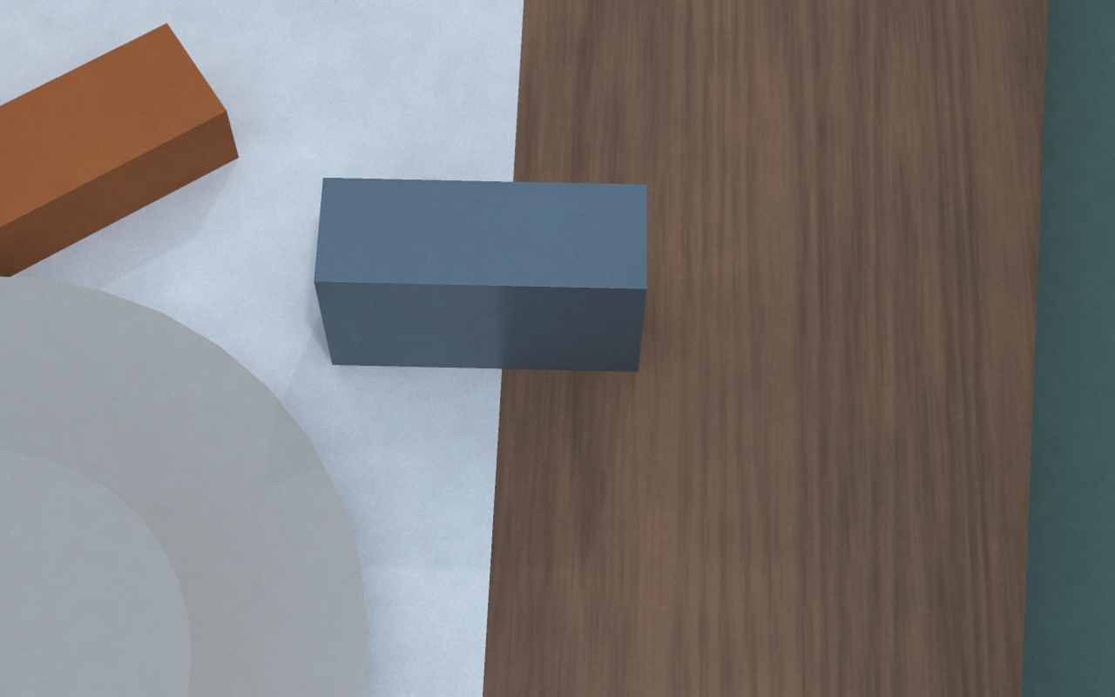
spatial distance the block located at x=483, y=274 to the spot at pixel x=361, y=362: 6.0 centimeters
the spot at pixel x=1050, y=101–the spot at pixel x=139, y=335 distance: 27.8 centimeters
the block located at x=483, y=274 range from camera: 50.5 centimeters
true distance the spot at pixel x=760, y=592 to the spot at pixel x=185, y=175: 20.9 centimeters
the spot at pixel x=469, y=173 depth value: 57.8 centimeters
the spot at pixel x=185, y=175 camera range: 57.1 centimeters
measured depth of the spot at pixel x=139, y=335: 53.5 centimeters
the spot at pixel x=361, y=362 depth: 54.7 centimeters
